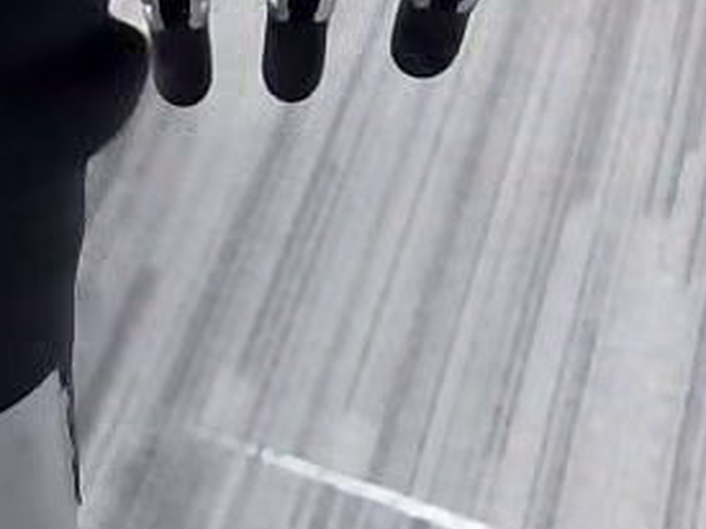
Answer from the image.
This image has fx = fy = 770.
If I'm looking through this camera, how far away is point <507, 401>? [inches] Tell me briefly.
Seen from the camera, point <507, 401> lies at a depth of 25.0 in.
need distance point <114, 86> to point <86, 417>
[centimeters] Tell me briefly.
Taking depth into account, point <114, 86> and point <86, 417> are 67.0 cm apart.
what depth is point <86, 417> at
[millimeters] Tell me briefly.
Along the camera's viewing axis, point <86, 417> is 672 mm out.
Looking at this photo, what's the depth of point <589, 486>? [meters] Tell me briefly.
The z-distance from the camera to point <589, 486> is 0.602 m.
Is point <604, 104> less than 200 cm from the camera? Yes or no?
yes
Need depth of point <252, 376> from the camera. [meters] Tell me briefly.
Point <252, 376> sits 0.668 m from the camera.
